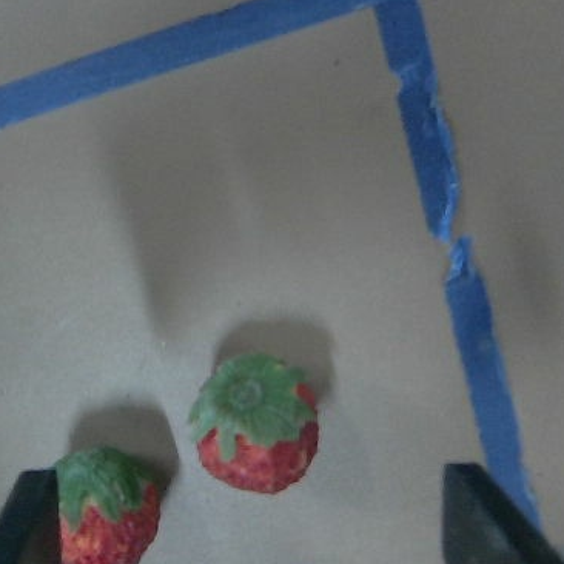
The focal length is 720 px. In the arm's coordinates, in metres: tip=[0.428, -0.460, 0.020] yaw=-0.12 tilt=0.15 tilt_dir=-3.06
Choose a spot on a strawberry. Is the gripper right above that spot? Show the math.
Strawberry: pixel (255, 416)
Where the gripper would land: (250, 478)
Offset right in the picture ≈ 0.001 m
Offset up in the picture ≈ 0.013 m
Picture right, in the arm's axes = (cos(yaw), sin(yaw)) = (cos(-0.12), sin(-0.12)) = (0.993, -0.120)
Picture up, in the arm's axes = (-sin(yaw), cos(yaw)) = (0.120, 0.993)
Move = offset right × picture right + offset up × picture up = 0.001 × (0.993, -0.120) + 0.013 × (0.120, 0.993) = (0.003, 0.013) m
Target = tip + move = (0.428, -0.460) + (0.003, 0.013) = (0.431, -0.447) m
Length of the move = √(0.003² + 0.013²) = 0.013 m
Lined up (within 0.02 m)? 0.013 < 0.02, so yes
